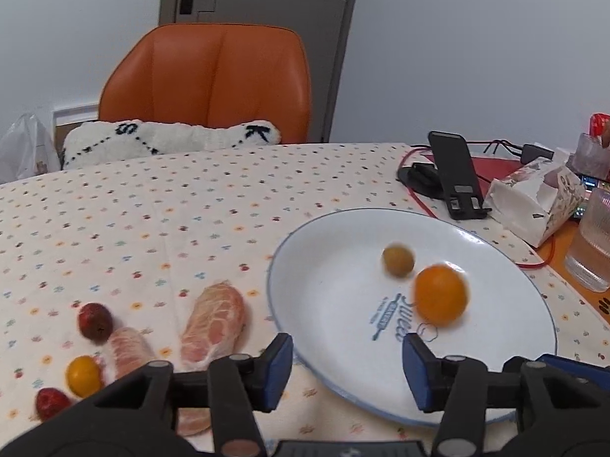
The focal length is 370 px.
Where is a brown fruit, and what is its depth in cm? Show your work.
Location: (398, 259)
Edges: (398, 243), (398, 277)
Apparent size = 277 - 243 = 34 px
Actual size ≈ 2.8 cm
Depth = focal length · actual size / apparent size = 370 · 2.8 / 34 = 30.5 cm
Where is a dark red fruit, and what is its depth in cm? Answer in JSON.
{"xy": [95, 322], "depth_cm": 19.6}
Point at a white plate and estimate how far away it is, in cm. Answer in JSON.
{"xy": [329, 286], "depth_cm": 28.0}
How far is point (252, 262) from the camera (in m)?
0.300
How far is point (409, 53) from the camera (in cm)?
126.1
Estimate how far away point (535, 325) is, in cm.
25.1
